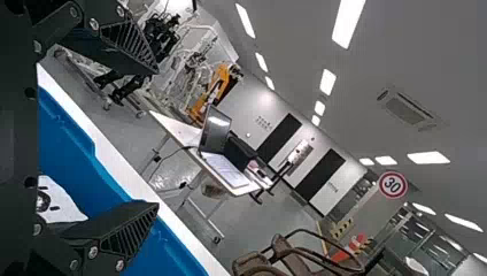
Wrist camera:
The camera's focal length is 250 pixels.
> Could you tell me how far apart the square vent at pixel 401,106 and the laptop at pixel 217,125 really are?
353 centimetres.
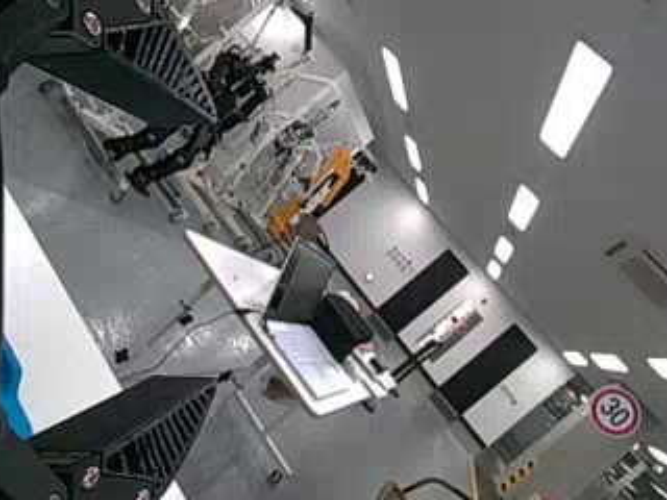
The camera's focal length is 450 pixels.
> Could you tell me how far apart the square vent at pixel 665,288 and the round sign at pixel 615,411 really are?
132 centimetres.
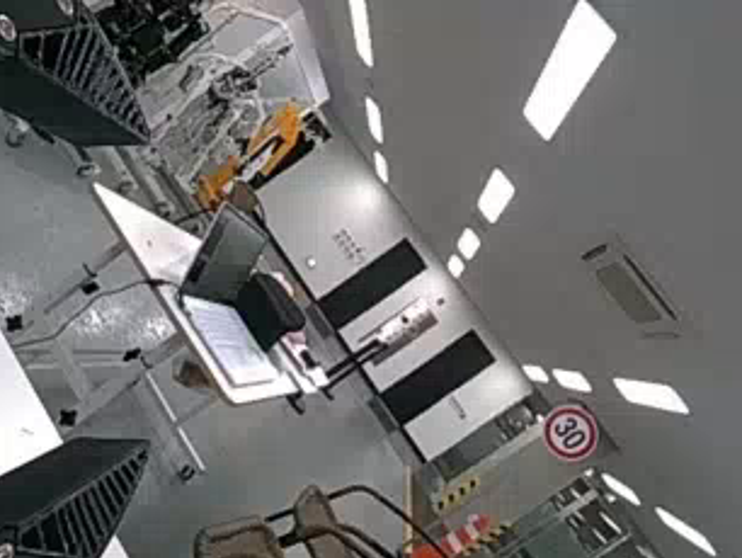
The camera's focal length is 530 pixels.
> Could you tell me how far apart the square vent at pixel 624,282 and the round sign at pixel 571,430 really are?
139 centimetres.
